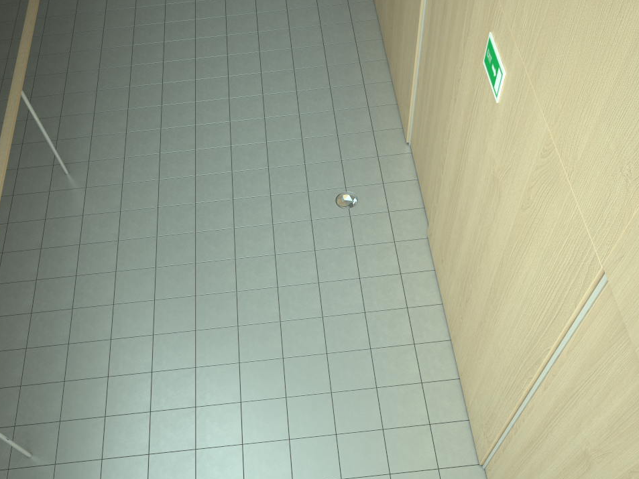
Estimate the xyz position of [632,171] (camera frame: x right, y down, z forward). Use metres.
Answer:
(0.93, -0.19, 1.81)

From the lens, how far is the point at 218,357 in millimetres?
4142

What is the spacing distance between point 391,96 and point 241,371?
315cm

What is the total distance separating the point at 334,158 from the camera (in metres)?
5.43

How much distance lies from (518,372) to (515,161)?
984mm

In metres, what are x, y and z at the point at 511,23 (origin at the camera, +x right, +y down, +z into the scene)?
(0.83, -0.89, 2.82)

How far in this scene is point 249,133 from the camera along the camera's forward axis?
5700 millimetres

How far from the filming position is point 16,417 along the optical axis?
3.90m

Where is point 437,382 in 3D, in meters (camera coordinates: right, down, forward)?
(0.84, 0.98, 3.92)

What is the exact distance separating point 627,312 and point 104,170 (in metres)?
4.75

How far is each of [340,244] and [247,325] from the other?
1045mm

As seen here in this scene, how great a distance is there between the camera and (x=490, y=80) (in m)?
3.09

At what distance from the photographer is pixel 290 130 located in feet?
18.7

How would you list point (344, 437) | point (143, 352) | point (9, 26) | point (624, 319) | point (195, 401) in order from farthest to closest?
point (9, 26)
point (143, 352)
point (195, 401)
point (344, 437)
point (624, 319)

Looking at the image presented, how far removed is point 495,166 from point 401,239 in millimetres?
1783

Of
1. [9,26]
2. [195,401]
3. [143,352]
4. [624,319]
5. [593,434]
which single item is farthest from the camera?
[9,26]

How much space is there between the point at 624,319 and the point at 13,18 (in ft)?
23.7

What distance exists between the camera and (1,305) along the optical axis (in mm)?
4556

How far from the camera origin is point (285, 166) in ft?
17.7

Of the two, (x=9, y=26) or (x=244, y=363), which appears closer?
(x=244, y=363)

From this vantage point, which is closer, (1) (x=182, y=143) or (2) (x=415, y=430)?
(2) (x=415, y=430)

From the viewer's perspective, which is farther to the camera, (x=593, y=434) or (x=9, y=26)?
(x=9, y=26)

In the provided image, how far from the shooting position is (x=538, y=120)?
99.0 inches
